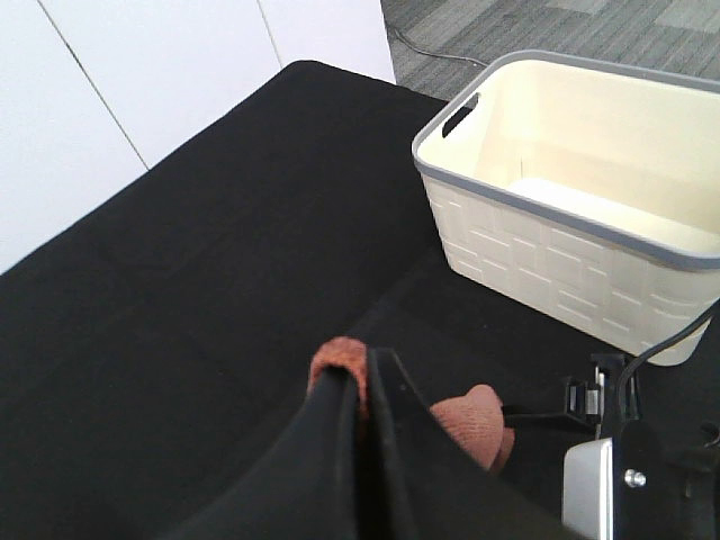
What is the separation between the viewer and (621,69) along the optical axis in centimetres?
67.1

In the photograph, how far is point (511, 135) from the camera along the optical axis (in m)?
0.802

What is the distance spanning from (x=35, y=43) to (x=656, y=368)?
3.416 ft

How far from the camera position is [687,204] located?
0.715 metres

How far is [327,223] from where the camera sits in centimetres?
91.1

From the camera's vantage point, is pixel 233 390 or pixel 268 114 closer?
pixel 233 390

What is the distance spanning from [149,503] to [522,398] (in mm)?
454

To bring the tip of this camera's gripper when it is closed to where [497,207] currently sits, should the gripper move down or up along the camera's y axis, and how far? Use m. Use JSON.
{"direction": "up", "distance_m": 0.073}

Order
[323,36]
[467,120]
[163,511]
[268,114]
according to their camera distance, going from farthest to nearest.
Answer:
1. [323,36]
2. [268,114]
3. [467,120]
4. [163,511]

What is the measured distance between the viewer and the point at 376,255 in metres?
0.837

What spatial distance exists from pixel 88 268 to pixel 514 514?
1039 millimetres

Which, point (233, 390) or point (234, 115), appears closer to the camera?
point (233, 390)

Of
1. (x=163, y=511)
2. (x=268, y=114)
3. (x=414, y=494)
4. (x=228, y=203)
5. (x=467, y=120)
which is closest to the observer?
(x=414, y=494)

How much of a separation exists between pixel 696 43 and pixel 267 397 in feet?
7.251

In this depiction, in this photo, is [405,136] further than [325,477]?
Yes

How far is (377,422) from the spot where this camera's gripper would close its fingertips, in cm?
3.2

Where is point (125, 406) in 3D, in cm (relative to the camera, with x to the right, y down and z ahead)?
(-31.6, 21.9, 76.1)

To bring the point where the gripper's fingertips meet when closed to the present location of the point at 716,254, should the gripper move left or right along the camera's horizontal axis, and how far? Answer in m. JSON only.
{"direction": "right", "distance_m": 0.299}

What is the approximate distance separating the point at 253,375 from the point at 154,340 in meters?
0.186

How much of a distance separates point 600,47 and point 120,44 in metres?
1.924

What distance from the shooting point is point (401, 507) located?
6.5 centimetres

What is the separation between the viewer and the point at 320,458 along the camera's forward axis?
0.252ft

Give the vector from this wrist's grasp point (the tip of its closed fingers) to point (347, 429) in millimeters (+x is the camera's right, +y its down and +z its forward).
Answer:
(-2, -3, -35)

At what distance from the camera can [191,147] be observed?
1.167 m

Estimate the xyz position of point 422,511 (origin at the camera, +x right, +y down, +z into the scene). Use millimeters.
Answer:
(7, 30, 64)

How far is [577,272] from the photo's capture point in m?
0.594

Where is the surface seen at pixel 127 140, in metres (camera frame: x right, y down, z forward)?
(-0.460, -0.211, 1.119)
